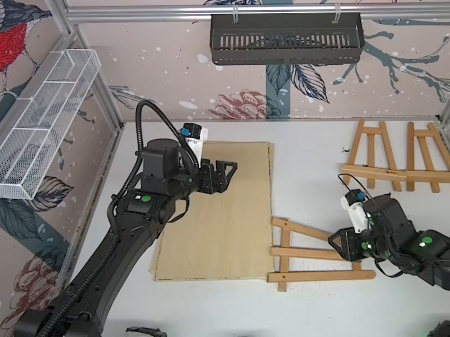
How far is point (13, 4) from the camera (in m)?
0.786
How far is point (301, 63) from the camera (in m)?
1.112
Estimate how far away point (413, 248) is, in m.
0.592
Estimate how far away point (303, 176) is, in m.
1.069
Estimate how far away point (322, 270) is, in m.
0.885
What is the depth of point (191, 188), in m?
0.695
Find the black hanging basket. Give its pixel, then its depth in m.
(337, 38), 0.953 m
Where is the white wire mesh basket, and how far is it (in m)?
(19, 165), 0.717 m
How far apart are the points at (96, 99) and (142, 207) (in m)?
0.727
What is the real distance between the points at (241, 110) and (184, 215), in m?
0.620
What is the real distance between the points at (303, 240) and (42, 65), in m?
0.811
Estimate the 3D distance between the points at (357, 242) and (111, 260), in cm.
48.1
